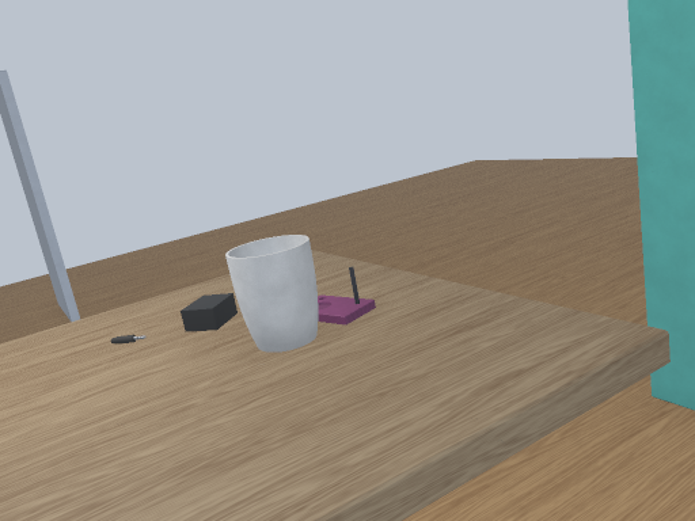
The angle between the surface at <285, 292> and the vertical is 3°.
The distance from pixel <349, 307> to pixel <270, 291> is 0.116 m.
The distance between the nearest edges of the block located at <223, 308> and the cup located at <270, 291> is 0.071 m.
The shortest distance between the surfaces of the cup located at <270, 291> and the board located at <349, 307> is 0.016 m.
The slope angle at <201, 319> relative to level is 90°.
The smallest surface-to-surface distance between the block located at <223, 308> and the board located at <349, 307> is 0.082 m.
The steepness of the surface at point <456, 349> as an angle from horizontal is 0°.
